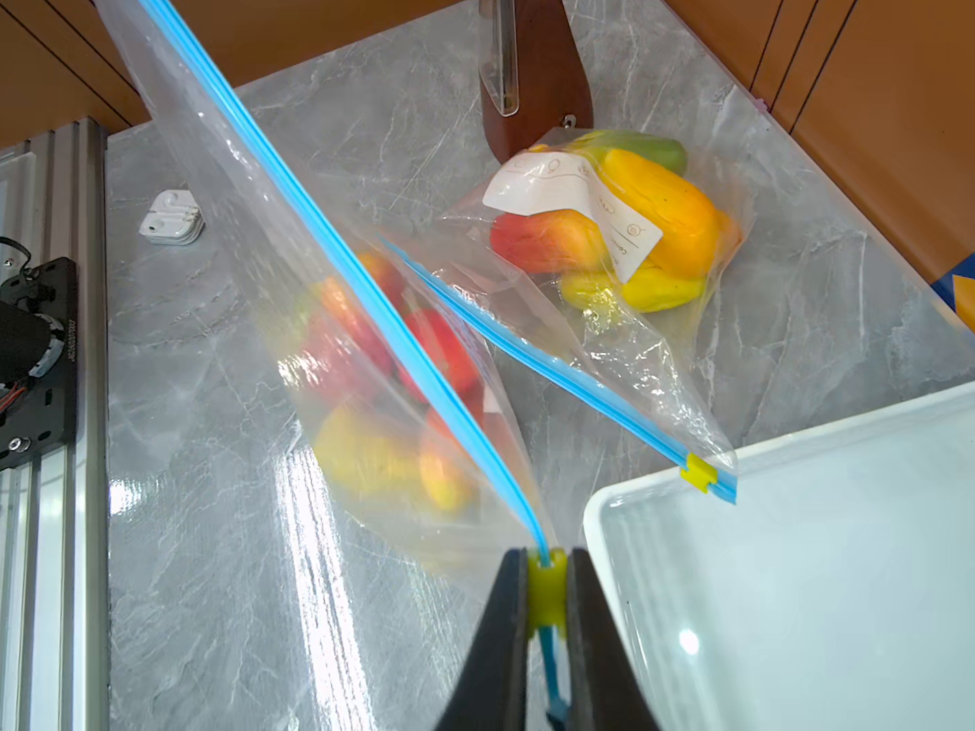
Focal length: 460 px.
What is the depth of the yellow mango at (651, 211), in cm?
34.7
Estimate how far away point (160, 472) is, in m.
0.39
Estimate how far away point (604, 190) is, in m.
0.33
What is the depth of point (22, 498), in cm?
39.1
